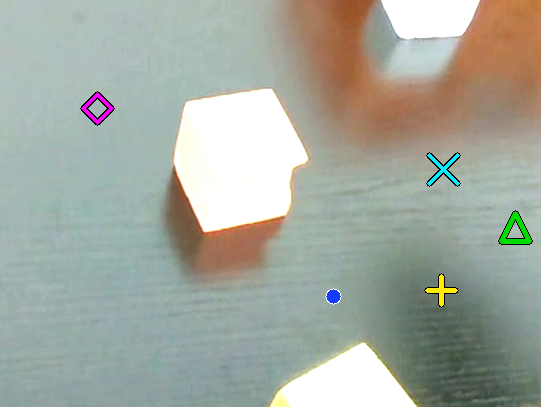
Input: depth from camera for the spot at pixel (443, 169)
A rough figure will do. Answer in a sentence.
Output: Relative to the camera, the spot at pixel (443, 169) sits at a depth of 0.43 m.
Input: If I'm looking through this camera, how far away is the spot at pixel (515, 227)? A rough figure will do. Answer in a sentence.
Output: The z-distance from the camera to the spot at pixel (515, 227) is 0.41 m.
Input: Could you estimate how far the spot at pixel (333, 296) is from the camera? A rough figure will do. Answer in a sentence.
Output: The camera sees the spot at pixel (333, 296) at a depth of 0.37 m.
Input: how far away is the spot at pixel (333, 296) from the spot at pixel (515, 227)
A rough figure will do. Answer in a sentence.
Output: Going straight from the spot at pixel (515, 227) to the spot at pixel (333, 296) covers 0.10 m.
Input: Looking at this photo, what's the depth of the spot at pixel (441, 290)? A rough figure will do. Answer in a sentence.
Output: The spot at pixel (441, 290) sits 0.38 m from the camera.
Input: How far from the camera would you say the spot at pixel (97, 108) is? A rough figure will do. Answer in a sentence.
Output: The image puts the spot at pixel (97, 108) at a depth of 0.41 m.
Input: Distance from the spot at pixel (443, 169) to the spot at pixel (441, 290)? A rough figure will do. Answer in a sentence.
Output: The distance from the spot at pixel (441, 290) to the spot at pixel (443, 169) is 0.07 m.
